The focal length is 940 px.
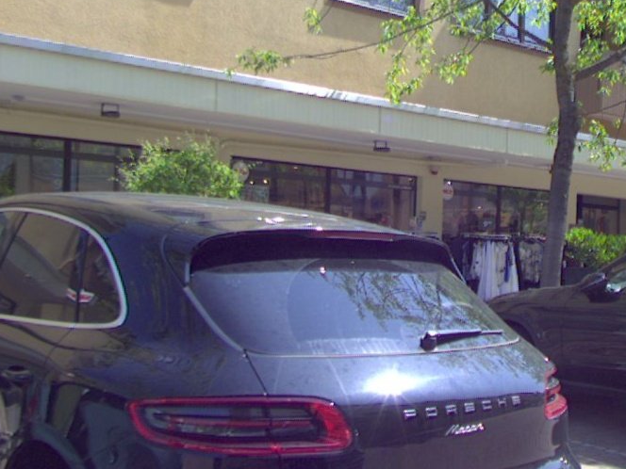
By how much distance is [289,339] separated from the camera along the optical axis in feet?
11.2

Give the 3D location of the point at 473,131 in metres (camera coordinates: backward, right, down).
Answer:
(-14.75, 2.57, -1.58)

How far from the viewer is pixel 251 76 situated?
12346 millimetres

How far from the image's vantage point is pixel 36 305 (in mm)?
3509

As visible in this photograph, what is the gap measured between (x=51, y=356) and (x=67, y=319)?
20cm

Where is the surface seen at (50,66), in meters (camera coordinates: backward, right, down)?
(-10.90, -2.95, -1.83)

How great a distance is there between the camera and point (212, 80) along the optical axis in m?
12.1

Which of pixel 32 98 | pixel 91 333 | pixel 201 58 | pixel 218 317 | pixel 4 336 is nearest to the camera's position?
pixel 218 317

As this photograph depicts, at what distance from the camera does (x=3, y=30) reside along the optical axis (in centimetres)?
1268

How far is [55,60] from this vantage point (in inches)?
431

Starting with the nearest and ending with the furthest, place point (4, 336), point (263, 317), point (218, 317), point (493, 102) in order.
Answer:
point (218, 317)
point (263, 317)
point (4, 336)
point (493, 102)

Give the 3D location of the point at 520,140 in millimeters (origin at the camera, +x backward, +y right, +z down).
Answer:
(-15390, 3478, -1502)

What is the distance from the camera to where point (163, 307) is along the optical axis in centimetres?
294

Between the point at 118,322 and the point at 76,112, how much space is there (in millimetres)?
10730

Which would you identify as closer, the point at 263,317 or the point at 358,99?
the point at 263,317

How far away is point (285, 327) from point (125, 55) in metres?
10.9

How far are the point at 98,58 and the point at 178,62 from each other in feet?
9.77

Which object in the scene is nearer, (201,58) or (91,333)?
(91,333)

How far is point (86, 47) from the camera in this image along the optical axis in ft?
36.3

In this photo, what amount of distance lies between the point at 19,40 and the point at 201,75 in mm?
2295

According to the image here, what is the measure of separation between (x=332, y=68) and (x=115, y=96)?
524 centimetres

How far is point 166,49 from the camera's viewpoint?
14.0 m
